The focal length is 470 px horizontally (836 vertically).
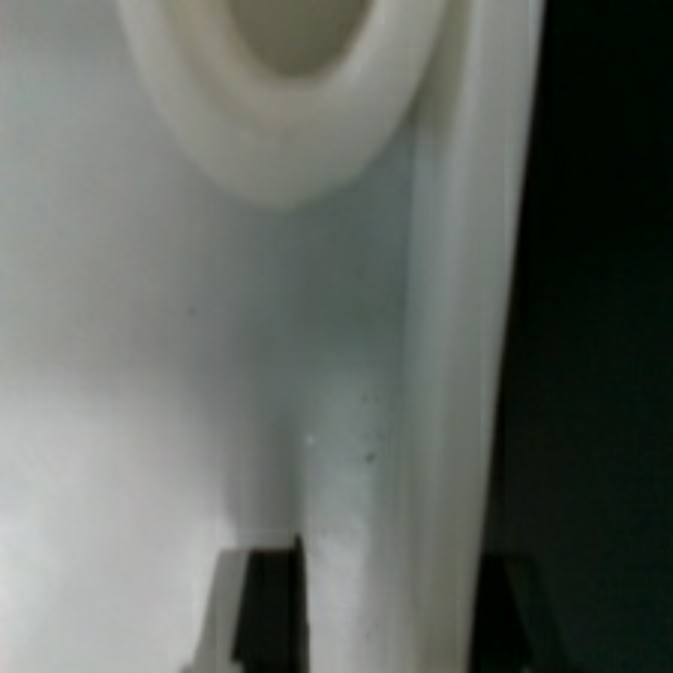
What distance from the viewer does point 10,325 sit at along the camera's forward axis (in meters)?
0.098

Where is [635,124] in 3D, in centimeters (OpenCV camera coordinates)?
(5.9, -2.3, 9.6)

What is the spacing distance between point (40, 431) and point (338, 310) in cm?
7.0

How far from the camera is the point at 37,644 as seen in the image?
0.368 ft

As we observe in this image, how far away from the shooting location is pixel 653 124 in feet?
0.314

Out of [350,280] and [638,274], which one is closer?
[350,280]

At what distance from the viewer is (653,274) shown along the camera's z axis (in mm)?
102

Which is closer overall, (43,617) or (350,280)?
(350,280)

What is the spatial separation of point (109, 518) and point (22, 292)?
0.032 m

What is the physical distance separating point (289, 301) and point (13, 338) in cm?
6.3

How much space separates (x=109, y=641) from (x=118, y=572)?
12 millimetres

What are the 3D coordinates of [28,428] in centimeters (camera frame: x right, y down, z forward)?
(-6.7, 1.2, 10.2)

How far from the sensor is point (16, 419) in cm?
10.2

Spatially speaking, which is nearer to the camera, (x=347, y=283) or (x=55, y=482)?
(x=347, y=283)

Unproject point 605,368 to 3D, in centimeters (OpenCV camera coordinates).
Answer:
(5.9, 0.5, 10.6)

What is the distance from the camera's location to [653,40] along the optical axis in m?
0.093

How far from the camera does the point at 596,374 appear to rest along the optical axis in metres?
0.106

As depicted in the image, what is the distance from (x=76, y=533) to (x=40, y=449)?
0.52 inches

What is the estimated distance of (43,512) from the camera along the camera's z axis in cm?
10.6

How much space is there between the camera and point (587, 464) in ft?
0.363
